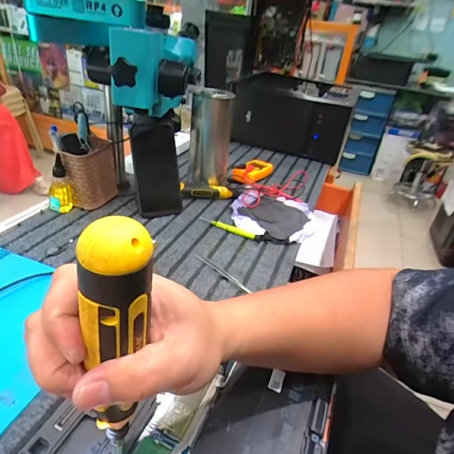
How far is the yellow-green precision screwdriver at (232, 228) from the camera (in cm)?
60.9
